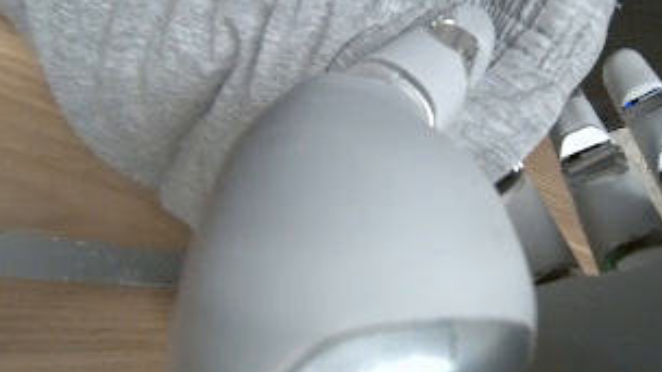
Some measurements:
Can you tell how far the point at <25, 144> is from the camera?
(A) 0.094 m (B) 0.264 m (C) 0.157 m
(B)

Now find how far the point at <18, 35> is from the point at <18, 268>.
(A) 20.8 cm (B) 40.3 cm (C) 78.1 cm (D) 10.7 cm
(D)

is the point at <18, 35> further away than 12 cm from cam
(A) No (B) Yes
(B)

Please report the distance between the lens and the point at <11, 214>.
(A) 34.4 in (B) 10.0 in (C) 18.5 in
(B)

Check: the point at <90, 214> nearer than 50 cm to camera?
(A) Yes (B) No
(A)

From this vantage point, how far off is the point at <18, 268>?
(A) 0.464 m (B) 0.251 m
(B)

